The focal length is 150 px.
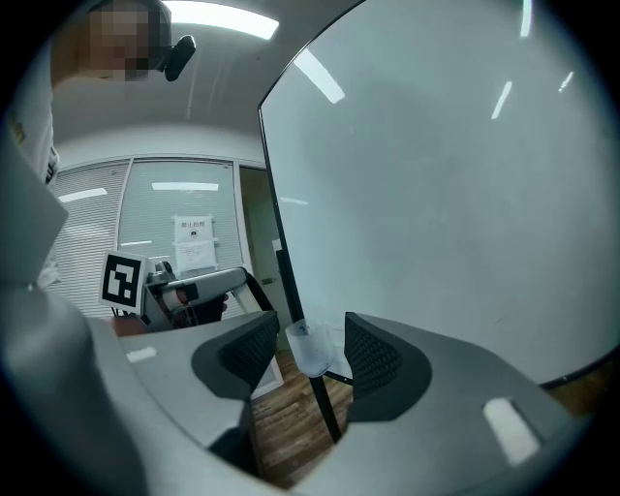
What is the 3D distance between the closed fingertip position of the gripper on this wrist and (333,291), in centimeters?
16.1

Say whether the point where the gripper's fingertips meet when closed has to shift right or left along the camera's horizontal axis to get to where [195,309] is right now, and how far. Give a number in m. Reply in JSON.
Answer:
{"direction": "left", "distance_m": 0.152}

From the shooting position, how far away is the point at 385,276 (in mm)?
189

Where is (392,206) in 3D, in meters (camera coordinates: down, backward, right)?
(-0.050, -0.174, 0.108)

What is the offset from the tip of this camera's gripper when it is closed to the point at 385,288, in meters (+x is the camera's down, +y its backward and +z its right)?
(0.008, -0.084, 0.113)

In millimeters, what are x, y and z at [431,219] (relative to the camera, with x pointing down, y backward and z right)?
(-30, -142, 142)

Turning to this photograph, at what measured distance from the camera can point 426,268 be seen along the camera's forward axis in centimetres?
15.0

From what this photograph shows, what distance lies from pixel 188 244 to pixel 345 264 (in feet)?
4.218

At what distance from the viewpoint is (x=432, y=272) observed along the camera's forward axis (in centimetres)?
14.5

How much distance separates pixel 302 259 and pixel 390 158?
9.45 inches

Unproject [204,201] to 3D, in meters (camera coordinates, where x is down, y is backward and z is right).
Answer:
(-0.404, -1.145, -0.969)

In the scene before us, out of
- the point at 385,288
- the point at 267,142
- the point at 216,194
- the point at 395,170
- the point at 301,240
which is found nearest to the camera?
the point at 395,170

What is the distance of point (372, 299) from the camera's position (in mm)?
205

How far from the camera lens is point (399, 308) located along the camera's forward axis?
17.6 centimetres

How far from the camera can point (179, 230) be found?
3.152 ft

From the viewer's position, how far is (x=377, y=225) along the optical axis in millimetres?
192

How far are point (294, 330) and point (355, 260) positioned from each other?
0.176 m

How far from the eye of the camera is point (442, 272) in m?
0.137

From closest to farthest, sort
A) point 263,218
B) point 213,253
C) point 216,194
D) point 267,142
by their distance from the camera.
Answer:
point 267,142 < point 213,253 < point 216,194 < point 263,218

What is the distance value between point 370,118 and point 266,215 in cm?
160.6

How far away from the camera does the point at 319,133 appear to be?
0.244 metres

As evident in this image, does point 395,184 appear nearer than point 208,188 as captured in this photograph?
Yes

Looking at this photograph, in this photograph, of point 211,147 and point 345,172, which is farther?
point 211,147

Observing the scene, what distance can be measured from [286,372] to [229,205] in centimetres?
182.1

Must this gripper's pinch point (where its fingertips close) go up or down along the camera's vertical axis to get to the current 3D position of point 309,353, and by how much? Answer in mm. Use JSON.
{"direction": "down", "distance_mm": 144}

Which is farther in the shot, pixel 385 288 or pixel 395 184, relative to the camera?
pixel 385 288
